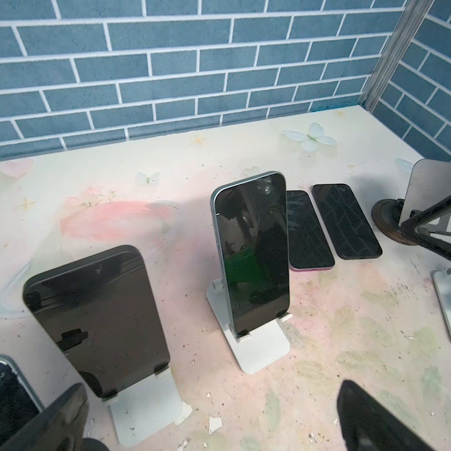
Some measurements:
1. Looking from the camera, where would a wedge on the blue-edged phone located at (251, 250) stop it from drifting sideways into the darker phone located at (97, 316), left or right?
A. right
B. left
B.
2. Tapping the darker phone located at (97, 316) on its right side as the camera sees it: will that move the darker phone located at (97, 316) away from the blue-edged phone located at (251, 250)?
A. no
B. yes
B.
